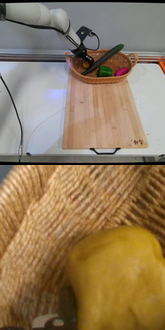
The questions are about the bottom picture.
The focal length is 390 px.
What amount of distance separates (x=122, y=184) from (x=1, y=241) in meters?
0.097

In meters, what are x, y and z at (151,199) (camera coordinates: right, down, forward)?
(0.044, -0.031, 0.254)

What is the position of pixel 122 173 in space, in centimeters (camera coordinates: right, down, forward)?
(2.5, -4.8, 25.1)

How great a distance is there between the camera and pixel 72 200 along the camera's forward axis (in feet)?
0.772

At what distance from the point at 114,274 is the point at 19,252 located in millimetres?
53

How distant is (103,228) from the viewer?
24.3 cm

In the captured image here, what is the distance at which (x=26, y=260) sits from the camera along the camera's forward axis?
0.713 ft

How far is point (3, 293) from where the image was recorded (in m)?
0.202

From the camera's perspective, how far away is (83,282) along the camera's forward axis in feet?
0.643

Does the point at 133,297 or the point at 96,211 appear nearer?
the point at 133,297

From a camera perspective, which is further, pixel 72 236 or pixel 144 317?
pixel 72 236

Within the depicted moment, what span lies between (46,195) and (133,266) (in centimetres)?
6.1

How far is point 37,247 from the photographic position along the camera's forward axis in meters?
0.224

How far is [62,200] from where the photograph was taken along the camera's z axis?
0.229 meters

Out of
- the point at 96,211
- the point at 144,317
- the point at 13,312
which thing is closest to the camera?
the point at 144,317

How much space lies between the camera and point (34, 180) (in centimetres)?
19.8

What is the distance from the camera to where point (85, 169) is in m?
0.234

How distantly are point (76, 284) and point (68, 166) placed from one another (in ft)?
0.222

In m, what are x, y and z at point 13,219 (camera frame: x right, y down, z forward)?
(-0.035, -0.014, 0.195)

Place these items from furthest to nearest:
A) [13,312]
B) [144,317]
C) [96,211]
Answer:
[96,211], [13,312], [144,317]

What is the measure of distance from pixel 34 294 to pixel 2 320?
2.8cm

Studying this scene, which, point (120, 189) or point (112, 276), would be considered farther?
point (120, 189)

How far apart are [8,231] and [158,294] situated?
7.9cm
